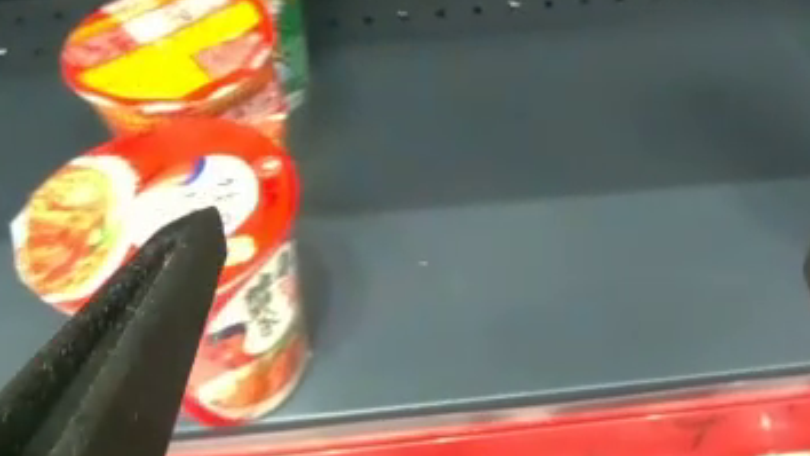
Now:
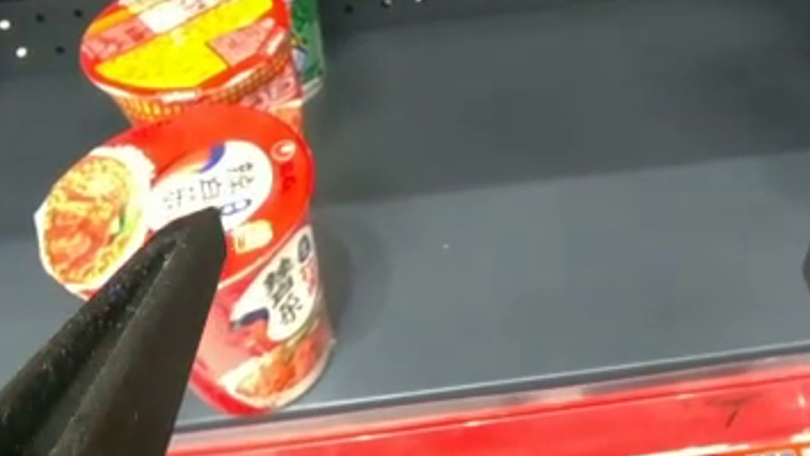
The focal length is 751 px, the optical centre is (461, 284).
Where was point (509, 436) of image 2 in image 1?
[479, 453]
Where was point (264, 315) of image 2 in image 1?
[241, 329]
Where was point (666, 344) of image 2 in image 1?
[637, 366]
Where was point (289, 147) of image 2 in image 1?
[273, 163]
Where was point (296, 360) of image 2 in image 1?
[272, 374]
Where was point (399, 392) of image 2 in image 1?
[373, 407]
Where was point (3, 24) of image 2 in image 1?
out of view
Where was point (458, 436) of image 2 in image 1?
[430, 451]
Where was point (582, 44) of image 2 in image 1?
[561, 67]
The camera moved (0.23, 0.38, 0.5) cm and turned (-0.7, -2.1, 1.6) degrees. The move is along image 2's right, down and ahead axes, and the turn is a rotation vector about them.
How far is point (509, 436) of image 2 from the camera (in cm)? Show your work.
Same point in image 1: (479, 453)
Lens distortion: small
Without the rotation = (479, 453) rotated by (0.7, 2.1, -1.6) degrees = (511, 443)
Parallax in y = 443 − 436 = 7 px, too small to triangulate
Estimated depth ≈ 33.9 cm
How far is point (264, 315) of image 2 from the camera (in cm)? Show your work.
Same point in image 1: (241, 329)
Lens distortion: small
Without the rotation = (241, 329) rotated by (0.7, 2.1, -1.6) degrees = (272, 325)
Parallax in y = 325 − 315 = 10 px
Pixels from centre = 325 − 284 = 41 px
Depth = (focal length × move down − pixels from centre × move ahead) / parallax = (751 × 0.38 − 41 × 0.5) / 10 = (285.38 − 20.5) / 10 = 264.88 / 10 = 26.5 cm
